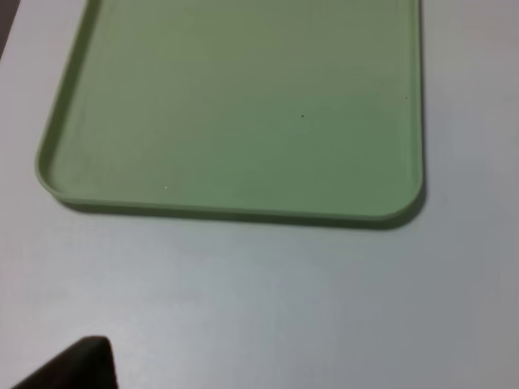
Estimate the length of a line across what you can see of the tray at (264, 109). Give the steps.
Actual size ≈ 26.0 cm
Edge pixels: (52, 112), (420, 112)
Size in the image = 420 - 52 = 368 px
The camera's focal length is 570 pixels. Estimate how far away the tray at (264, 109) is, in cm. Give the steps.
Distance = focal length * actual size / size in the image = 570 * 26.0 / 368 = 40.3 cm
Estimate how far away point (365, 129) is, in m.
0.41
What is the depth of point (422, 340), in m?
0.34
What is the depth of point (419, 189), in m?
0.37
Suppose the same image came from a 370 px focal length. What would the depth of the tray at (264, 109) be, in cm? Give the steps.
Distance = focal length * actual size / size in the image = 370 * 26.0 / 368 = 26.1 cm
